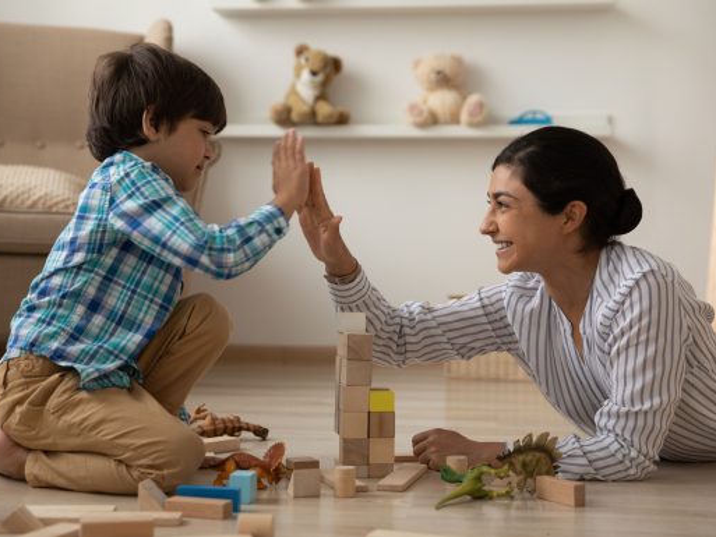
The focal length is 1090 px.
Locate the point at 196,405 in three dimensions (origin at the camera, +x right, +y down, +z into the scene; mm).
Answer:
(-349, 295, 2353)

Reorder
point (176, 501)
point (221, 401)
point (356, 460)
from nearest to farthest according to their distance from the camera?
point (176, 501), point (356, 460), point (221, 401)

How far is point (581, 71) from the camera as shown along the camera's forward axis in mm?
3337

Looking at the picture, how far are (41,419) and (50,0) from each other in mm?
2353

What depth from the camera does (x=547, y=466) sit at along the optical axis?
146 cm

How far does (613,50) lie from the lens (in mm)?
3326

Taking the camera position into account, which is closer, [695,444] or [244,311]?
[695,444]

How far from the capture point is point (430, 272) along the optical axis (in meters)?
3.42

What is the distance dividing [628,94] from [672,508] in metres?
2.15

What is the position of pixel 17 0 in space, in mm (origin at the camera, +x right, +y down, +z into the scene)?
(-1091, -859, 3496)

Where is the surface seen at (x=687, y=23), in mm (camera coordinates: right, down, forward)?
(995, -742, 3299)

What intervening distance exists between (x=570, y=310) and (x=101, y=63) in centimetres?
79

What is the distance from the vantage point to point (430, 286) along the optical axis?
3416 millimetres

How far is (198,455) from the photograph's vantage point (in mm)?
1464

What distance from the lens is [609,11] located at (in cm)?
332

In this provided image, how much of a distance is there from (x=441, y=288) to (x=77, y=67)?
1.27 metres

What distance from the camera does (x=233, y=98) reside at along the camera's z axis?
3.46 m

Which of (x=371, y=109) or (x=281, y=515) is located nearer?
(x=281, y=515)

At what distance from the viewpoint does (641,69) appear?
332 cm

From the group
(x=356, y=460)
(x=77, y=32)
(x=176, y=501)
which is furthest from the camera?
(x=77, y=32)

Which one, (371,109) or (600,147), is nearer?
(600,147)

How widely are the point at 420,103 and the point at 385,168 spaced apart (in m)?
0.23

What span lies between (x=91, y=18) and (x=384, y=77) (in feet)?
3.14
